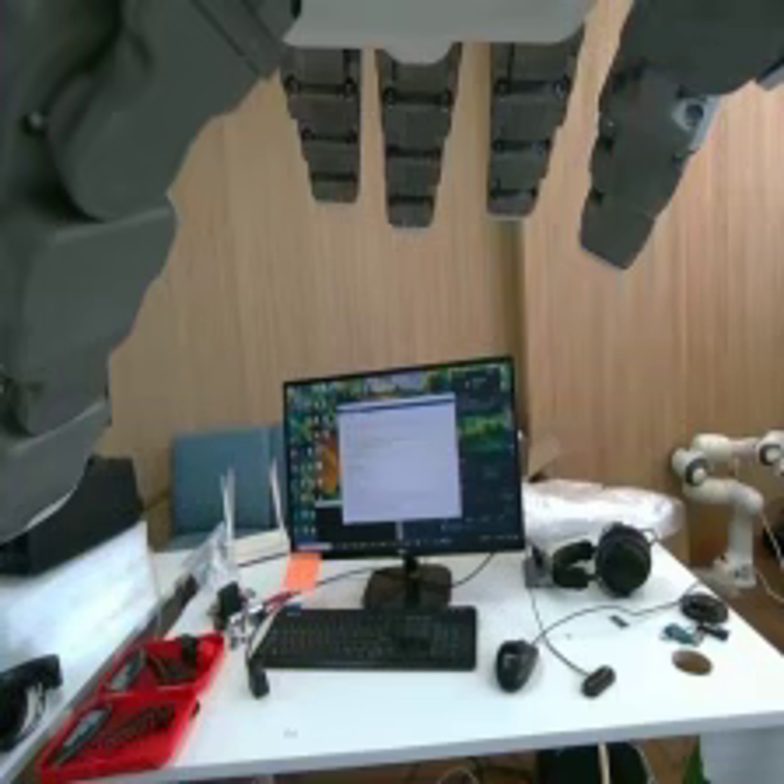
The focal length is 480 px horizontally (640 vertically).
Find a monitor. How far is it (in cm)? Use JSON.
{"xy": [407, 463], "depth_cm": 110.3}
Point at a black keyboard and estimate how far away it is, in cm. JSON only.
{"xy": [446, 642], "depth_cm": 92.3}
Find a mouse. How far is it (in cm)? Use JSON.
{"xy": [516, 659], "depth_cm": 82.2}
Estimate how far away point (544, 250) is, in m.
2.59
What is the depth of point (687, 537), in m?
2.76
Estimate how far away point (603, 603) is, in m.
1.00
